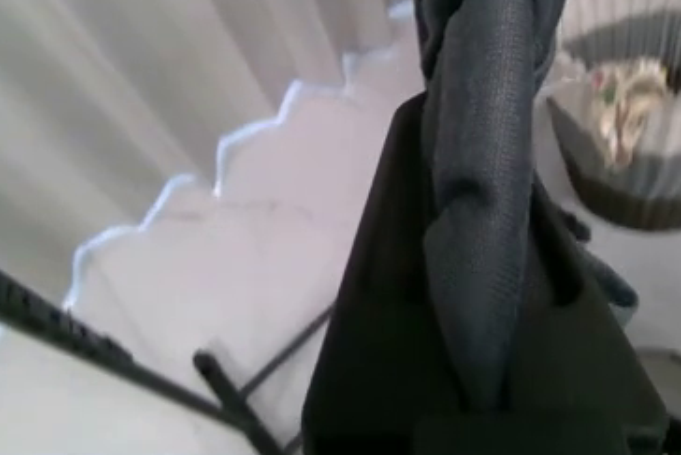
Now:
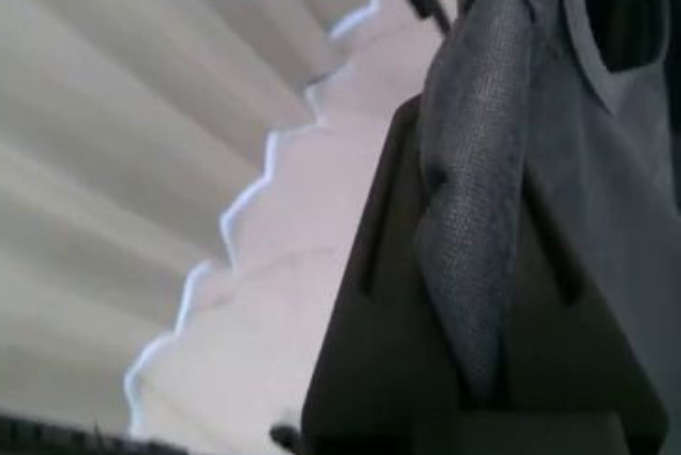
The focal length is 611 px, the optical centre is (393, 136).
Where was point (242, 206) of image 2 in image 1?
[244, 137]
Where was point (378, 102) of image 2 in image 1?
[407, 95]
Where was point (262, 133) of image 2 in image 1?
[288, 79]
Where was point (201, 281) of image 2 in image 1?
[180, 190]
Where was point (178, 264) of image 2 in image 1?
[165, 166]
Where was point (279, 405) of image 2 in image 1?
[212, 333]
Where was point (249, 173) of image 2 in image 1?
[264, 110]
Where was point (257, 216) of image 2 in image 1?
[254, 152]
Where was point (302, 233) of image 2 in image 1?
[290, 186]
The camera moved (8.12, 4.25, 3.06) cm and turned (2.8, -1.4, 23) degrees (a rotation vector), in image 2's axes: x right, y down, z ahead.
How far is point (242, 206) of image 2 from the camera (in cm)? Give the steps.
Match in image 1: (244, 137)
Lens distortion: small
With the camera's turn undone = (244, 137) rotated by (-2.8, 1.4, -23) degrees = (277, 221)
Parallax in x = 277 - 242 = 35 px
Pixels from centre = 277 - 393 = -116 px
Depth = (focal length * move right - pixels from centre * move ahead) / parallax = (611 * 8.12 - (-116) * 3.06) / 35 = (4961.32 - (-354.96)) / 35 = 5316.28 / 35 = 151.9 cm
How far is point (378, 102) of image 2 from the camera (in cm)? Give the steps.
Match in image 1: (407, 95)
Lens distortion: small
With the camera's turn undone = (407, 95) rotated by (-2.8, 1.4, -23) degrees = (410, 119)
Parallax in x = 410 - 378 = 32 px
Pixels from centre = 410 - 393 = 17 px
Depth = (focal length * move right - pixels from centre * move ahead) / parallax = (611 * 8.12 - 17 * 3.06) / 32 = (4961.32 - 52.02) / 32 = 4909.3 / 32 = 153.4 cm
